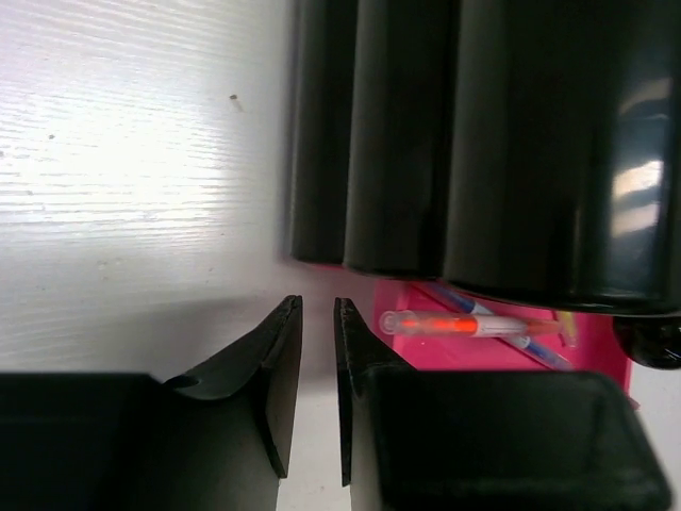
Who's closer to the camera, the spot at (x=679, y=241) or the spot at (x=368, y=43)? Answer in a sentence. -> From the camera's viewpoint, the closer of the spot at (x=679, y=241) and the spot at (x=368, y=43) is the spot at (x=679, y=241).
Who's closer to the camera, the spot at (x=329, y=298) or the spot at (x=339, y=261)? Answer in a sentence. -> From the camera's viewpoint, the closer of the spot at (x=329, y=298) and the spot at (x=339, y=261) is the spot at (x=339, y=261).
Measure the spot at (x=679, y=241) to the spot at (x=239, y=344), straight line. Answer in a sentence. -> The estimated distance from the spot at (x=239, y=344) to the spot at (x=679, y=241) is 10.4 cm.
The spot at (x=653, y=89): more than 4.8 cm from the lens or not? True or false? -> true
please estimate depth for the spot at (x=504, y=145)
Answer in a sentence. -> The depth of the spot at (x=504, y=145) is 10.5 cm.
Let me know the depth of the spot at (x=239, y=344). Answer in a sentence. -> The distance from the camera to the spot at (x=239, y=344) comes out to 9.8 cm.
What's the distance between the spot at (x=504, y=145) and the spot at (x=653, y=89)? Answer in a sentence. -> distance from the spot at (x=504, y=145) to the spot at (x=653, y=89) is roughly 3.1 cm
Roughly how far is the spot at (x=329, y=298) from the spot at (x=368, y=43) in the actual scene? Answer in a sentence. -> The distance from the spot at (x=329, y=298) to the spot at (x=368, y=43) is 15.0 cm.
